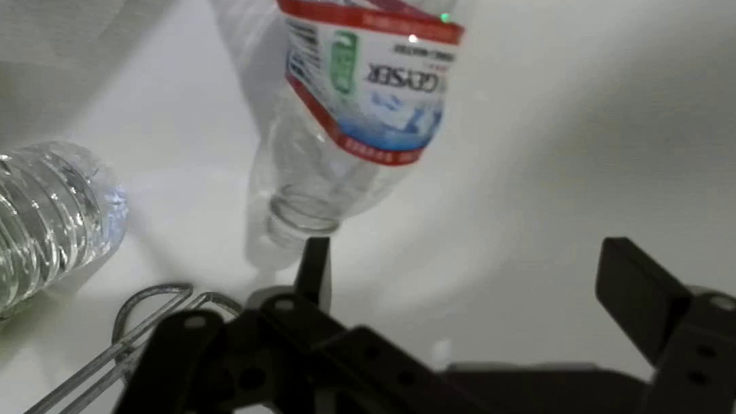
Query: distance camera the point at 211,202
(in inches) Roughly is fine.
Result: It's 10 inches away.
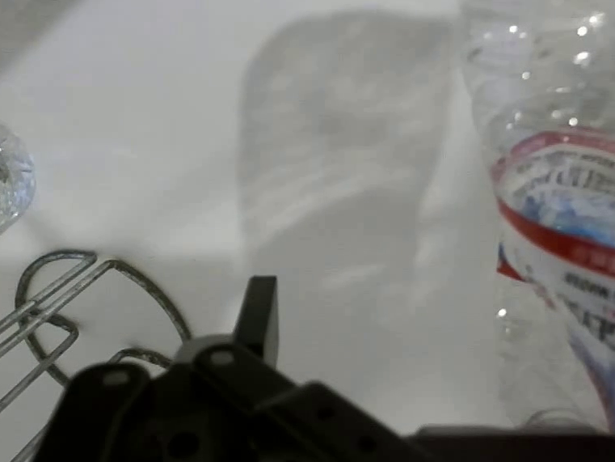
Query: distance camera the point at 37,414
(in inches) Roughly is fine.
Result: It's 17 inches away.
